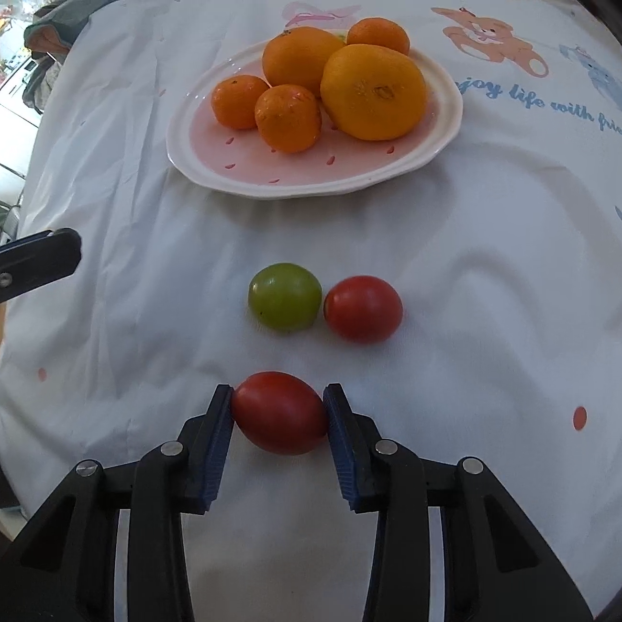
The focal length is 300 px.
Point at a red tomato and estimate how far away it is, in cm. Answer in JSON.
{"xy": [279, 411], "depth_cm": 10.2}
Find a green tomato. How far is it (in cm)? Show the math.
Position in the image: (284, 292)
Edges: (250, 286), (319, 307)
Apparent size = √((319 - 250)² + (307 - 286)²) = 72 px
Physical size ≈ 3.2 cm
Depth = focal length · physical size / apparent size = 300 · 3.2 / 72 = 13.3 cm
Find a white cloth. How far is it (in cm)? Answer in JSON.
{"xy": [526, 251], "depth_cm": 10.1}
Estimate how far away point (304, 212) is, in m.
0.15
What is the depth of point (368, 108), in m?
0.12
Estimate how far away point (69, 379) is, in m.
0.16
